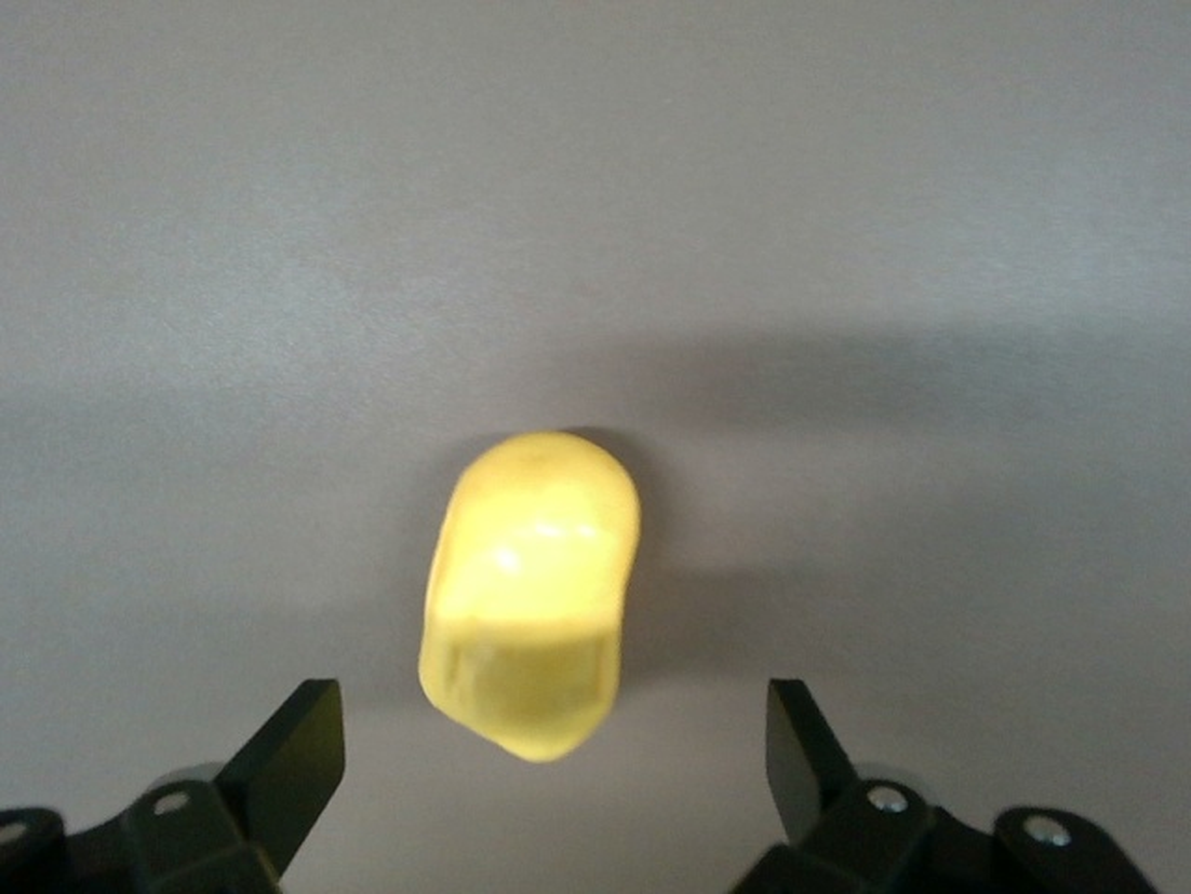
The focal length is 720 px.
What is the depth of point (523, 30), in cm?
20.9
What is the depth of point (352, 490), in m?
0.230
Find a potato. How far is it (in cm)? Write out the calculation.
Position in the image: (535, 587)
Edge pixels: (506, 749), (551, 433)
Span in pixels = √((551 − 506)² + (749 − 433)²) = 319 px
Real span ≈ 8.5 cm
Depth = focal length × real span / span in pixels = 720 × 8.5 / 319 = 19.2 cm
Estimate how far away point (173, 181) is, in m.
0.219
